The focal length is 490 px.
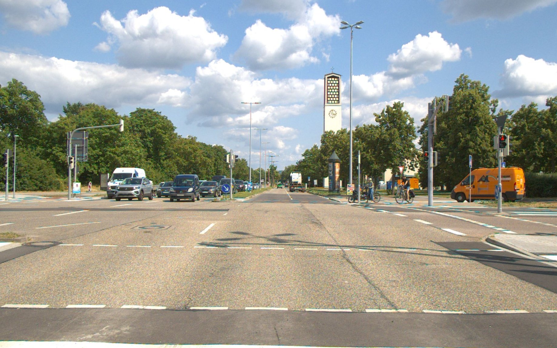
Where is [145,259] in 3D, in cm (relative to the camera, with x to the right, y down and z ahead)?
(-234, 144, 861)

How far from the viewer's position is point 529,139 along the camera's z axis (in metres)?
50.1

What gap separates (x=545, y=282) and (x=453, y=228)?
23.3ft

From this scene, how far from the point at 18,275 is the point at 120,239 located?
4058 mm

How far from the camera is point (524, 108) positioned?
2319 inches

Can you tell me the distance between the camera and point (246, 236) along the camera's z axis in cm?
1209

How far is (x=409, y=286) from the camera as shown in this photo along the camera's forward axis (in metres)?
6.99

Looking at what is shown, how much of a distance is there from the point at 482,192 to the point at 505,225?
21876 mm

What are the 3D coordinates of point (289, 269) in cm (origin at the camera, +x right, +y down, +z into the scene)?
(19, 149, 802)

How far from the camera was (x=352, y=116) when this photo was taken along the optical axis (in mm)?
41295

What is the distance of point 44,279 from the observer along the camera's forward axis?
6.91m

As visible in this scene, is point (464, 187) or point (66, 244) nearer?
point (66, 244)

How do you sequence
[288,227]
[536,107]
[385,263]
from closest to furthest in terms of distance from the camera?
[385,263]
[288,227]
[536,107]

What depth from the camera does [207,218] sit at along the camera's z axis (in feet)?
56.2

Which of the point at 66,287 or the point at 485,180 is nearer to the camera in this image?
the point at 66,287

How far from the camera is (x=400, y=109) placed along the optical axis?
54.2 metres

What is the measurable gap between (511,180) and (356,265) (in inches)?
1178

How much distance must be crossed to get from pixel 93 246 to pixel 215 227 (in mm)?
4390

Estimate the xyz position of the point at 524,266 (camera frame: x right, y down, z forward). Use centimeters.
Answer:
(425, 153, 843)

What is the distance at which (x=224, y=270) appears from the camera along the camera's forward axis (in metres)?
7.91

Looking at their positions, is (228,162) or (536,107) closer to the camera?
(228,162)

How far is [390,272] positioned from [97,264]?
4.81 metres

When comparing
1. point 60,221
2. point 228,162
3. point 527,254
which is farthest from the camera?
point 228,162
